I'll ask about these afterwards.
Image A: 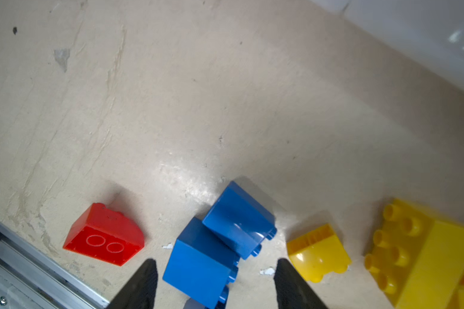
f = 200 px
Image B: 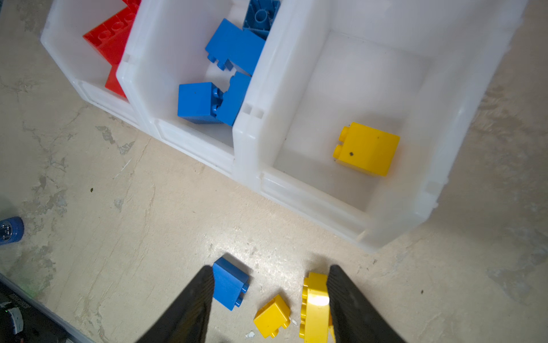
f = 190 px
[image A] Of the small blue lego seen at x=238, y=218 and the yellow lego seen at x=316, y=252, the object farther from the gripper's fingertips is the yellow lego.
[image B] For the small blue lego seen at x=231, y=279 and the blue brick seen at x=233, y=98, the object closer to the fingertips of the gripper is the small blue lego.
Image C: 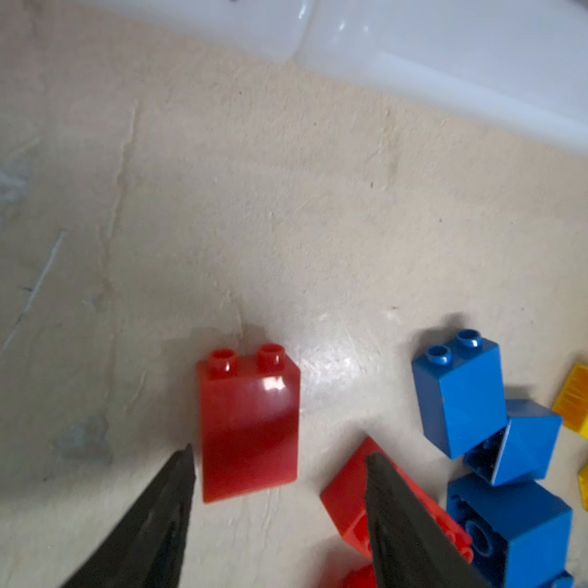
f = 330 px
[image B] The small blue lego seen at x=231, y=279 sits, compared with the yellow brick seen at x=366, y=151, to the left in the photo.
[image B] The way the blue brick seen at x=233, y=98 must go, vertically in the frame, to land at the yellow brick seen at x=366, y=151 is down.
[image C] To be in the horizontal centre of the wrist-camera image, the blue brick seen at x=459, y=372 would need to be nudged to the left.
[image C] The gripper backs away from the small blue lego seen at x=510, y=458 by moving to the left.
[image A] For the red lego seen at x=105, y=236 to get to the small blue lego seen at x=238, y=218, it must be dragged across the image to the right.
